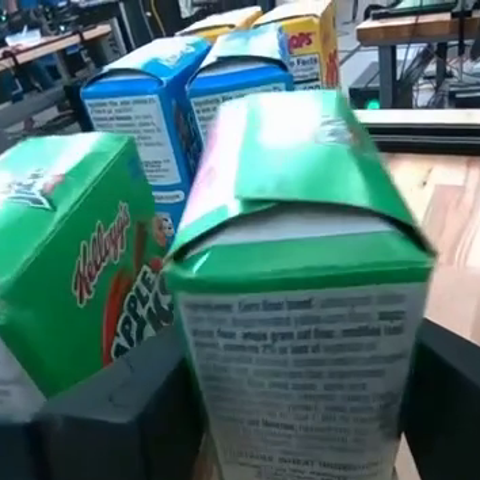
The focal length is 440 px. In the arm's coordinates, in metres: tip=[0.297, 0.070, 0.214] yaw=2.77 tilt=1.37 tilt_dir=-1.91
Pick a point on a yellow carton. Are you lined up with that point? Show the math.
Yellow carton: at (309, 72)
Going straight down, the gripper lands at: (303, 324)
Gap right in the picture ≈ 0.023 m
Gap up in the picture ≈ 0.204 m
Picture right, in the arm's axes = (cos(yaw), sin(yaw)) = (cos(2.77), sin(2.77)) = (-0.932, 0.363)
Picture up, in the arm's axes = (-sin(yaw), cos(yaw)) = (-0.363, -0.932)
Move = gap right × picture right + gap up × picture up = 0.023 × (-0.932, 0.363) + 0.204 × (-0.363, -0.932) = (-0.095, -0.182) m
Target = tip + move = (0.297, 0.070) + (-0.095, -0.182) = (0.202, -0.112) m
Distance to move = √((-0.095)² + (-0.182)²) = 0.205 m
Lined up (within 0.02 m)? 0.205 ≥ 0.02, so no
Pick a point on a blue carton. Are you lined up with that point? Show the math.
Blue carton: at (134, 99)
Going straight down, the gripper lands at: (303, 324)
Gap right in the picture ≈ -0.056 m
Gap up in the picture ≈ 0.104 m
Picture right, in the arm's axes = (cos(yaw), sin(yaw)) = (cos(2.77), sin(2.77)) = (-0.932, 0.363)
Picture up, in the arm's axes = (-sin(yaw), cos(yaw)) = (-0.363, -0.932)
Move = gap right × picture right + gap up × picture up = -0.056 × (-0.932, 0.363) + 0.104 × (-0.363, -0.932) = (0.014, -0.117) m
Target = tip + move = (0.297, 0.070) + (0.014, -0.117) = (0.311, -0.047) m
Distance to move = √(0.014² + (-0.117)²) = 0.118 m
Lined up (within 0.02 m)? 0.118 ≥ 0.02, so no
